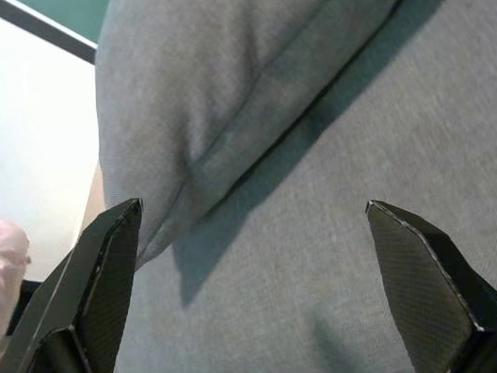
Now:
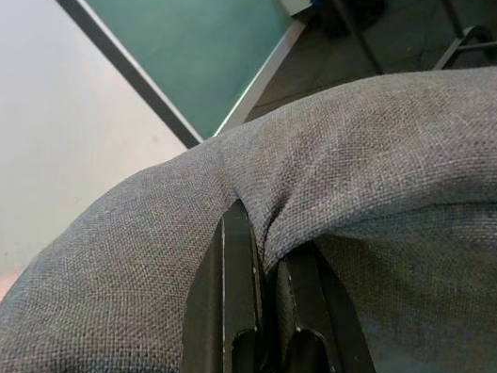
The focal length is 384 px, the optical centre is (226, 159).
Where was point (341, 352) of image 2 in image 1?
on the gripper
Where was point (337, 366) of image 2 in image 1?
on the gripper
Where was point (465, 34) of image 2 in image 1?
out of view
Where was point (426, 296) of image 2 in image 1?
out of view
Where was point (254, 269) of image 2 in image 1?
on the gripper
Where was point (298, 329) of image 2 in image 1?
on the gripper
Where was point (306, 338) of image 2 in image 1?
on the gripper
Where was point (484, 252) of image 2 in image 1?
out of view
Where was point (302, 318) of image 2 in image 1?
on the gripper
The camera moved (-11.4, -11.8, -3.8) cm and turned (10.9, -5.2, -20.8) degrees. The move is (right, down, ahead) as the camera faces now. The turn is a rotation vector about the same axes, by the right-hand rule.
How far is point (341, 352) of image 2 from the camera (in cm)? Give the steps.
Match in image 1: it moves with the camera, so can't triangulate
Depth by eye ≈ 6.5 cm
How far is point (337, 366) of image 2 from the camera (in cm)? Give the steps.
Match in image 1: it moves with the camera, so can't triangulate
Depth by eye ≈ 6.2 cm
